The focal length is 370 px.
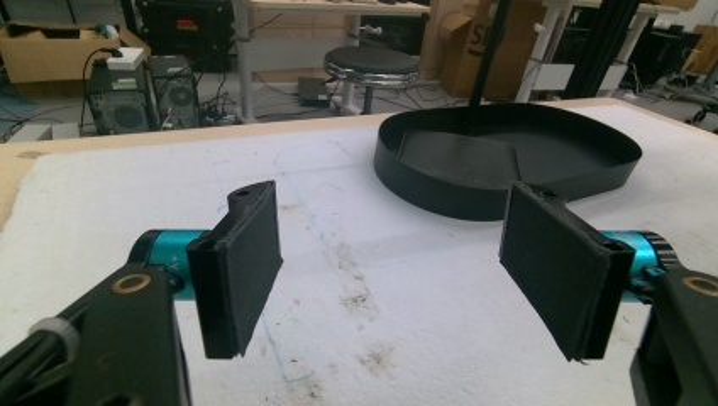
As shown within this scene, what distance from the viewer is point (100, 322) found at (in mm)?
58

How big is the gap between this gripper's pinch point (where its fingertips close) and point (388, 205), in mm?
187

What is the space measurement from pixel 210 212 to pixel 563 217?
0.241 meters

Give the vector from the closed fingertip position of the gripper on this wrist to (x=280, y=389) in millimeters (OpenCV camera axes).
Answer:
(-46, 78, 54)

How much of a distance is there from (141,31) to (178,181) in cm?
259.1

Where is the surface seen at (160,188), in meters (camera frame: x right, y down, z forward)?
(-0.155, -0.011, 0.285)

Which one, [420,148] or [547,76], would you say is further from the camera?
[547,76]

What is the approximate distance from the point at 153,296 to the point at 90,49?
2293 millimetres

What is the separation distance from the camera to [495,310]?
0.220 metres

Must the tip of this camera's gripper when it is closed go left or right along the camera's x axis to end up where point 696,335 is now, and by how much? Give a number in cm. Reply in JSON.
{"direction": "right", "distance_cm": 4.2}

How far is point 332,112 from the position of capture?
2.173 meters

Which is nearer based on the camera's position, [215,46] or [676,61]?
[215,46]

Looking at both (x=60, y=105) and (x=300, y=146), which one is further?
(x=60, y=105)

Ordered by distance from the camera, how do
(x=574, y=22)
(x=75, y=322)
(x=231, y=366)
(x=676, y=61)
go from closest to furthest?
(x=75, y=322), (x=231, y=366), (x=574, y=22), (x=676, y=61)

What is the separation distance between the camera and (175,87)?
4.687ft

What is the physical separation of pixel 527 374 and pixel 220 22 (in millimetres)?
2639

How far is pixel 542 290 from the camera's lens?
8.8cm

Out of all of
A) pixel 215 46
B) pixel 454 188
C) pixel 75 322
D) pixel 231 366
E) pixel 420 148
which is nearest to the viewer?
pixel 75 322

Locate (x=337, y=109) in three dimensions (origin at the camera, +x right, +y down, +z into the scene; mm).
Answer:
(-127, -560, 2188)

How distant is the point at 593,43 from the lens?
1.312 meters

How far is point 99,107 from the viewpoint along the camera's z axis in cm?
118.0

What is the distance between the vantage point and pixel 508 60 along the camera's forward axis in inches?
95.13

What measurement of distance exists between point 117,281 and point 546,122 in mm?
501

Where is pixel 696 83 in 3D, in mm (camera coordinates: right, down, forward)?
(3104, -1100, 3360)

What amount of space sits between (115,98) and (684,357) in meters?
1.461

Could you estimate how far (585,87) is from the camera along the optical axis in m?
1.361

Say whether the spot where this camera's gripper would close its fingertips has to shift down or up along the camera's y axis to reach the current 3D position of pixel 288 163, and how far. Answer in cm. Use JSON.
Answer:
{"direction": "up", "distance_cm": 4.4}
